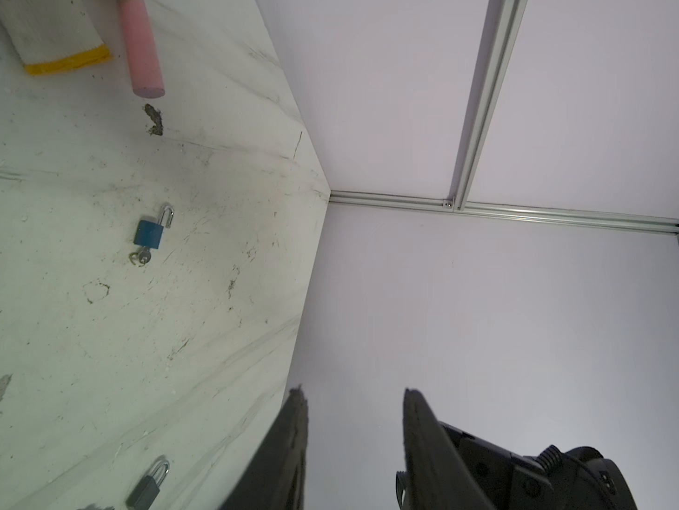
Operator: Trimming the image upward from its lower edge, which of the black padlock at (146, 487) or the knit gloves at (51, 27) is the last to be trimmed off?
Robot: The knit gloves
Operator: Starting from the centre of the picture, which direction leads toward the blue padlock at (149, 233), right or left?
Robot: Left
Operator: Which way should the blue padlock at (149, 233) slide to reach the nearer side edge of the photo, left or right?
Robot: Left
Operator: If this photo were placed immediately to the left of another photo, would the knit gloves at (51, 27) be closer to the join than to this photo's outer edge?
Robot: No
